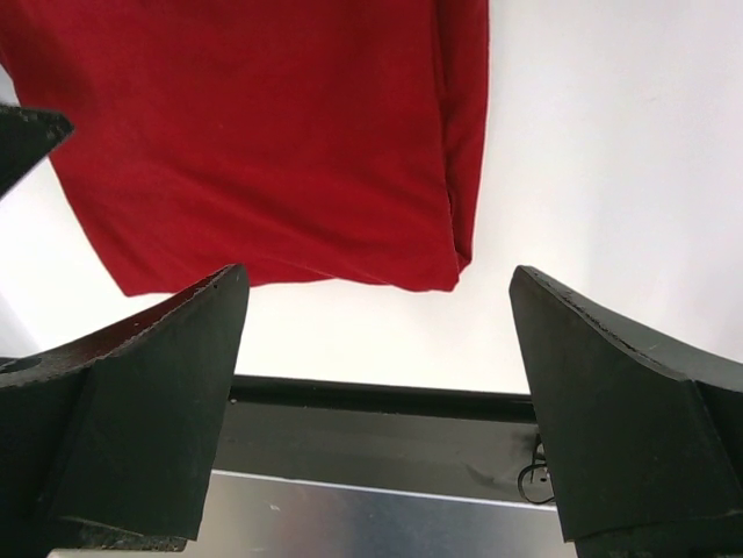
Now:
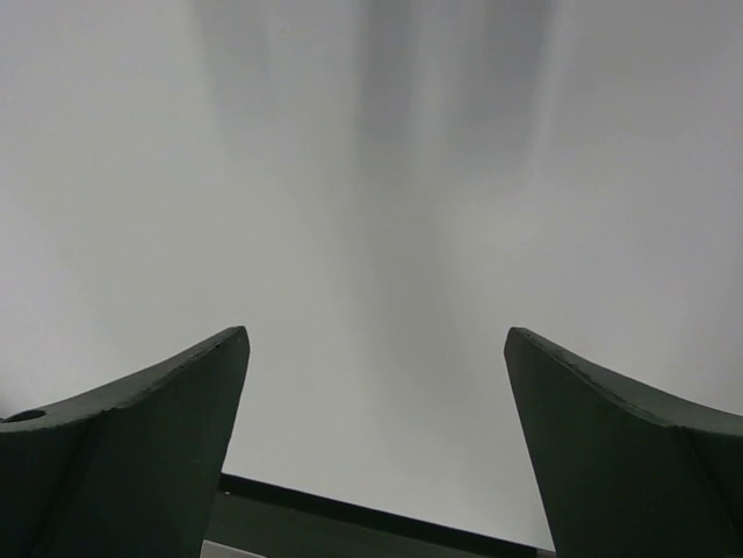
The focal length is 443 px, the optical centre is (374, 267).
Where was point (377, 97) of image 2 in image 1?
out of view
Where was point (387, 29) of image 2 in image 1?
out of view
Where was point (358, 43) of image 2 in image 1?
out of view
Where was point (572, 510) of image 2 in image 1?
on the gripper
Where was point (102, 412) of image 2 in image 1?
on the gripper
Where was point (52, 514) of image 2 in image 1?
on the gripper
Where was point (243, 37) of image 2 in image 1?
out of view
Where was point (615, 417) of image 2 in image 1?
on the gripper
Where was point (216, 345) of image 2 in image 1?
on the gripper
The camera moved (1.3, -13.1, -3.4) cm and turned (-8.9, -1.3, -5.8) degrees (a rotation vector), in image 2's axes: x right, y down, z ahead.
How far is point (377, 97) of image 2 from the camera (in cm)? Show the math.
In image 1: out of view, so can't triangulate
Depth ≈ 22.0 cm
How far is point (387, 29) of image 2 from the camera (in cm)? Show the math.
In image 1: out of view, so can't triangulate
Depth ≈ 20.4 cm
